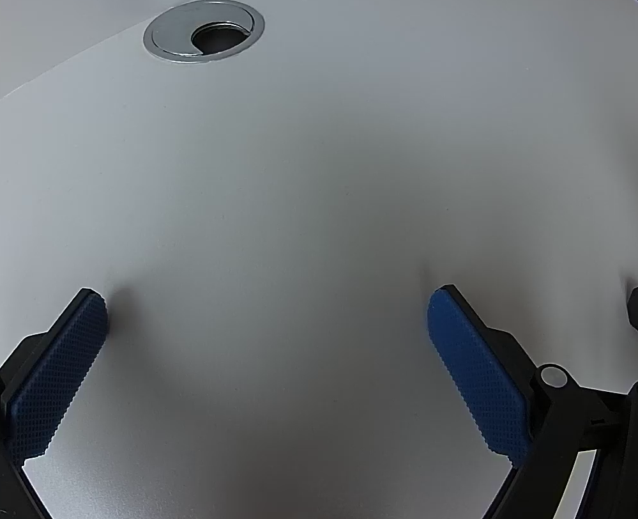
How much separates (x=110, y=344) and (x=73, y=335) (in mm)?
22

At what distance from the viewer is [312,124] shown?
0.495ft

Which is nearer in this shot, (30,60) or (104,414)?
(104,414)

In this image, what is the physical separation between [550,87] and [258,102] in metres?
0.167

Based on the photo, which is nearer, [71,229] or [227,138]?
[71,229]

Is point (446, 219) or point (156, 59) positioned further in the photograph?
point (156, 59)

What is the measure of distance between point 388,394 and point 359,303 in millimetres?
30

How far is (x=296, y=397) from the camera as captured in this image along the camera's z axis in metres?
0.108

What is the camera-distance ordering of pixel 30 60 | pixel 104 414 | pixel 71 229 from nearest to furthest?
pixel 104 414 → pixel 71 229 → pixel 30 60

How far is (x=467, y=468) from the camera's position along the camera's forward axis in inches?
4.02

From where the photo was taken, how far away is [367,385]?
111mm

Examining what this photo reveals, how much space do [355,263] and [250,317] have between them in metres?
0.037

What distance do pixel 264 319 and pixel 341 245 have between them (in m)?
0.035

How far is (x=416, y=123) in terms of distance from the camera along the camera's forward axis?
15.7cm

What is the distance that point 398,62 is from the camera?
175 mm

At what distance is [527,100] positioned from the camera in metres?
0.176

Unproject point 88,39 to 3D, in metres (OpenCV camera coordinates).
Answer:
(-0.121, -0.113, 0.159)

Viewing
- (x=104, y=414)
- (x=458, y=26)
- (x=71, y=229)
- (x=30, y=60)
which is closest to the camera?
(x=104, y=414)

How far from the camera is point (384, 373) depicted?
11.3 cm

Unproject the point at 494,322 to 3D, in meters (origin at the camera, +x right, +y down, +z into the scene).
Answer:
(0.059, 0.023, 0.123)

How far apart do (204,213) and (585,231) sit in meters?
0.156

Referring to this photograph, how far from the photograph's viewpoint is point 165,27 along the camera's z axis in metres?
0.171

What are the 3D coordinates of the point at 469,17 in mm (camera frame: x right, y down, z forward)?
(103, -149, 208)
